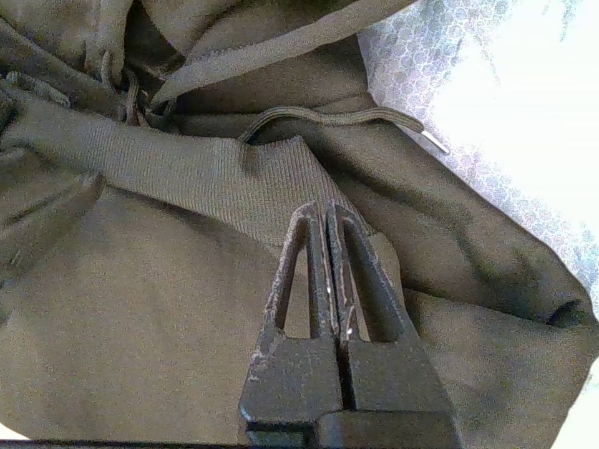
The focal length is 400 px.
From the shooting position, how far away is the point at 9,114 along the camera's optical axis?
23.1 centimetres

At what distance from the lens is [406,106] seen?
23.0 cm

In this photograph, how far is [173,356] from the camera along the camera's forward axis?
0.246 m

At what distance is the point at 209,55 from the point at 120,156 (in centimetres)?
7.5

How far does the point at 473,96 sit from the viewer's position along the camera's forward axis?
22.0 cm

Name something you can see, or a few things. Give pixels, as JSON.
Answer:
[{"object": "ribbed band", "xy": [187, 171]}]

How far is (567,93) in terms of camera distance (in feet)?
0.688

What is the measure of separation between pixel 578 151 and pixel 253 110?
17.9 centimetres

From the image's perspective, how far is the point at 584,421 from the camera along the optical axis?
225mm

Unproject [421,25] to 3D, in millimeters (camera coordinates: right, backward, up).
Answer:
(68, -224, 111)

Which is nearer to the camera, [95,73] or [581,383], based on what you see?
[581,383]

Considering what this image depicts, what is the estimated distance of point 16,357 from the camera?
0.260m

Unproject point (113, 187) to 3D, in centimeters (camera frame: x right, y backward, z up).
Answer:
(-11.2, -23.5, 2.2)

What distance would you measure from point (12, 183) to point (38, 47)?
0.360 ft

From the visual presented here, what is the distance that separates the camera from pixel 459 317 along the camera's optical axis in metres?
0.213

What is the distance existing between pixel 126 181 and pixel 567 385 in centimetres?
24.6
